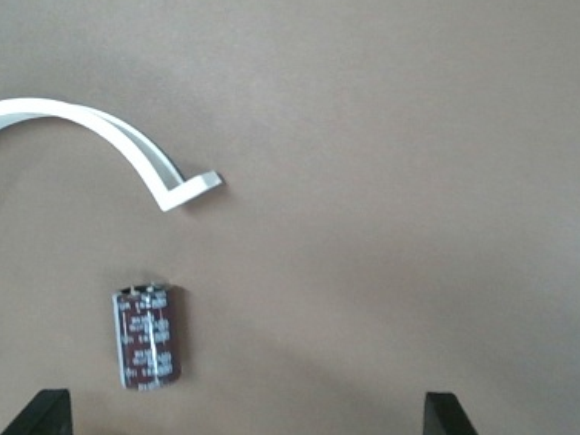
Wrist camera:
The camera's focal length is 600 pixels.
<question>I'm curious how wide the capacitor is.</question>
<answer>Around 0.028 m across.</answer>
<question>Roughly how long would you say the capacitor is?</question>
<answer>Around 0.049 m long.</answer>
